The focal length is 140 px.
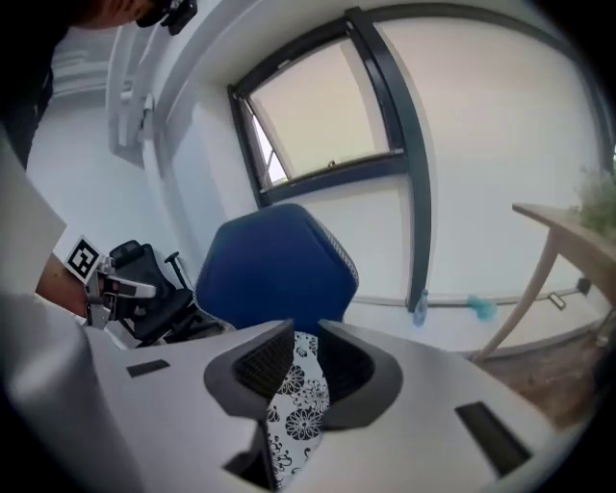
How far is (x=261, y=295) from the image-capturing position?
1.209 feet

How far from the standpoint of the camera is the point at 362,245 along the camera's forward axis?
0.80 meters

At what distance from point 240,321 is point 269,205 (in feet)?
2.46

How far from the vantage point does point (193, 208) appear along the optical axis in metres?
0.89

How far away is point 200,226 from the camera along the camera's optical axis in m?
0.94

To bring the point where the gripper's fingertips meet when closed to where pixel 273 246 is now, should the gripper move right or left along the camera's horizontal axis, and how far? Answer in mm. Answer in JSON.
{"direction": "left", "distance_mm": 77}

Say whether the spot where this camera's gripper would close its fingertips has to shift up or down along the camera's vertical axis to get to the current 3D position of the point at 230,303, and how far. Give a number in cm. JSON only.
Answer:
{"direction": "down", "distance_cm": 11.0}

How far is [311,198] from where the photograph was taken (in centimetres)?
82.0

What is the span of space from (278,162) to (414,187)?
94.5cm

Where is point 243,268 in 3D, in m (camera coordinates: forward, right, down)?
(0.362, -0.172, 0.053)

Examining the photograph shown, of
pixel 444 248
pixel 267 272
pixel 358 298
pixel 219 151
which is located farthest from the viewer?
pixel 358 298

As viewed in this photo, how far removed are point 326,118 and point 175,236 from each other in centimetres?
139.7

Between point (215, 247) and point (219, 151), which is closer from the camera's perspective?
point (215, 247)

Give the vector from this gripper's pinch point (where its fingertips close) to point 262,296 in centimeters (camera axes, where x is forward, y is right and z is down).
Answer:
(26.2, -11.7, 7.6)

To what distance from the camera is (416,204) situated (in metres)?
0.51

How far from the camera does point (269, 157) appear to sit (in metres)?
0.95

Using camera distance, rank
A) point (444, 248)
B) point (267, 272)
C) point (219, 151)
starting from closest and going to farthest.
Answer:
1. point (267, 272)
2. point (444, 248)
3. point (219, 151)

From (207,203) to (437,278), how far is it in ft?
4.62

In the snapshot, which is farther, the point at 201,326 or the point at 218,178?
the point at 201,326

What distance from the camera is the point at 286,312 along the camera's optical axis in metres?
0.37

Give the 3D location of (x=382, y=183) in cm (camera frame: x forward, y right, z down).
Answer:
(61.5, 35.3, -30.8)

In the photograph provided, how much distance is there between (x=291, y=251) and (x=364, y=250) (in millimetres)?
591

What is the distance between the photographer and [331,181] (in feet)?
2.25

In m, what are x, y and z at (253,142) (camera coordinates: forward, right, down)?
(0.808, -0.364, -0.699)

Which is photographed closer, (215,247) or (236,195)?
(215,247)

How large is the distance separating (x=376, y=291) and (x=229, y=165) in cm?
120.4

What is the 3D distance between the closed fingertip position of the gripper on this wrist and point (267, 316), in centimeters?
33.0
